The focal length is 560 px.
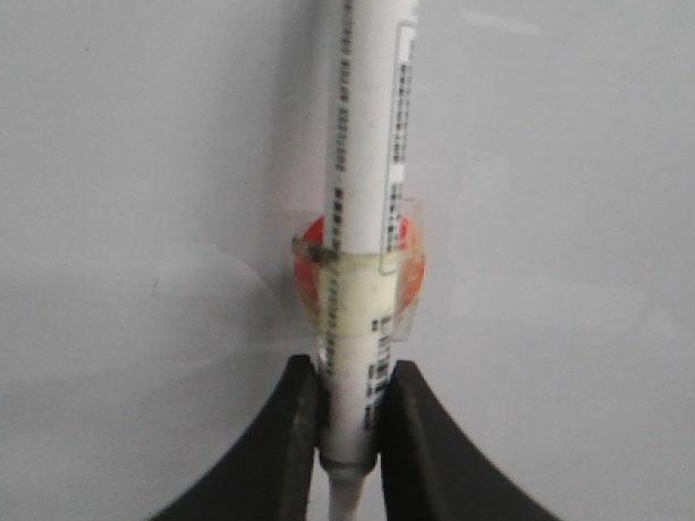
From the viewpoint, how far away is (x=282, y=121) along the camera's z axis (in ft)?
0.415

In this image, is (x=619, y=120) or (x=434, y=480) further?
(x=619, y=120)

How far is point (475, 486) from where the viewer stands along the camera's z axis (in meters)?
0.072

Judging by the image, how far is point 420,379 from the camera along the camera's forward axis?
0.104 metres

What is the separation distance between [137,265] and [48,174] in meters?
0.027

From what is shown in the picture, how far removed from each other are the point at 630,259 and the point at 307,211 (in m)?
0.091

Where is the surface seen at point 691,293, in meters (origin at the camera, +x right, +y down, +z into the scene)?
(0.099, 0.010, 0.162)

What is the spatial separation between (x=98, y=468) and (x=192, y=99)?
99 mm

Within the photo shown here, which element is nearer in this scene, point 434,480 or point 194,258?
point 434,480

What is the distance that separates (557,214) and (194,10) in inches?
3.95

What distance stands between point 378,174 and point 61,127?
0.073m

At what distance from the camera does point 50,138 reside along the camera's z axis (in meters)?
0.119

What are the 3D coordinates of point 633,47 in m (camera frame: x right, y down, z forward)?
(0.070, -0.053, 0.136)

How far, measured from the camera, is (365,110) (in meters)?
0.086

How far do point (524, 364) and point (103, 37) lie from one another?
131mm

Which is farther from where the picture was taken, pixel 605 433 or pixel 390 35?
pixel 605 433

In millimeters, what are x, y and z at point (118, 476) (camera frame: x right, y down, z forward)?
(-60, 57, 152)

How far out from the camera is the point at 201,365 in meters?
0.148

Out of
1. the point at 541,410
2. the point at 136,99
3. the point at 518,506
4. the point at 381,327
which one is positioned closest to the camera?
the point at 518,506

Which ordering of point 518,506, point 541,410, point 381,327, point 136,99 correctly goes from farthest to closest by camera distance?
point 541,410, point 136,99, point 381,327, point 518,506

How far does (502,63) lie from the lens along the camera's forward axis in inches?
5.22

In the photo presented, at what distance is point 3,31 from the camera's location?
0.360ft

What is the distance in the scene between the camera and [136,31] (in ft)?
0.374
